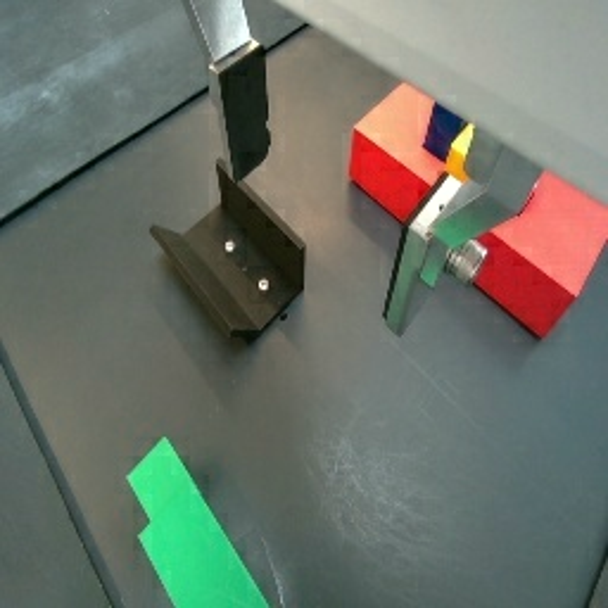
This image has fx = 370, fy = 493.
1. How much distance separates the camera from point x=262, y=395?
31.4 centimetres
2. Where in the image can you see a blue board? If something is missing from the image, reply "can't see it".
can't see it
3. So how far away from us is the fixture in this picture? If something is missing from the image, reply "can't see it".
36.3 centimetres
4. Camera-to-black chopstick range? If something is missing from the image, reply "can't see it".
can't see it
